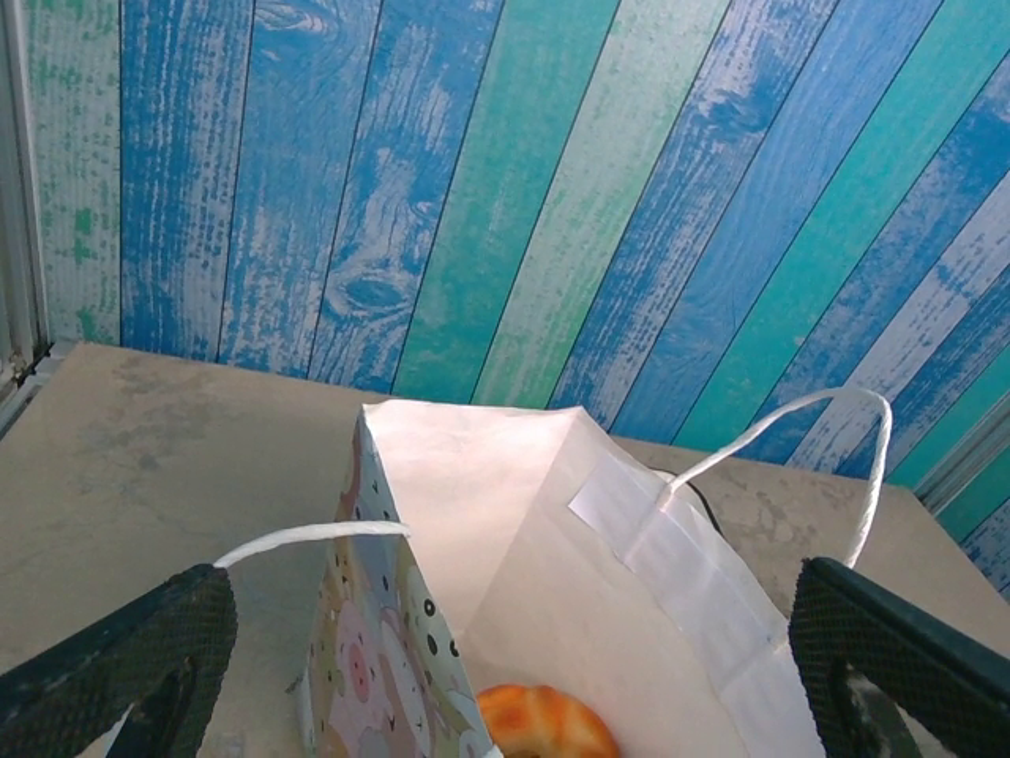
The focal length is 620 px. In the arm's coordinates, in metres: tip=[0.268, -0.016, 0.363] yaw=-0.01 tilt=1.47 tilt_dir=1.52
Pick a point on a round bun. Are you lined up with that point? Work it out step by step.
Round bun: at (542, 722)
Going straight down, the gripper lands: below the picture
Offset right in the picture ≈ 0.093 m
Offset up in the picture ≈ 0.112 m
Picture right, in the arm's axes = (cos(yaw), sin(yaw)) = (cos(-0.01), sin(-0.01)) = (1.000, -0.010)
Picture up, in the arm's axes = (-sin(yaw), cos(yaw)) = (0.010, 1.000)
Move = offset right × picture right + offset up × picture up = 0.093 × (1.000, -0.010) + 0.112 × (0.010, 1.000) = (0.094, 0.111) m
New position = tip + move = (0.268, -0.016) + (0.094, 0.111) = (0.362, 0.095) m
Distance to move = √(0.094² + 0.111²) = 0.145 m
Lined up (within 0.02 m)? 0.145 ≥ 0.02, so no
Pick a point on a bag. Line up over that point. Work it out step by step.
Bag: at (559, 567)
Going straight down, the gripper lands: below the picture
Offset right in the picture ≈ 0.085 m
Offset up in the picture ≈ 0.168 m
Picture right, in the arm's axes = (cos(yaw), sin(yaw)) = (cos(-0.01), sin(-0.01)) = (1.000, -0.010)
Picture up, in the arm's axes = (-sin(yaw), cos(yaw)) = (0.010, 1.000)
Move = offset right × picture right + offset up × picture up = 0.085 × (1.000, -0.010) + 0.168 × (0.010, 1.000) = (0.087, 0.167) m
New position = tip + move = (0.268, -0.016) + (0.087, 0.167) = (0.355, 0.151) m
Distance to move = √(0.087² + 0.167²) = 0.188 m
Lined up to begin with (within 0.02 m)? 0.188 ≥ 0.02, so no
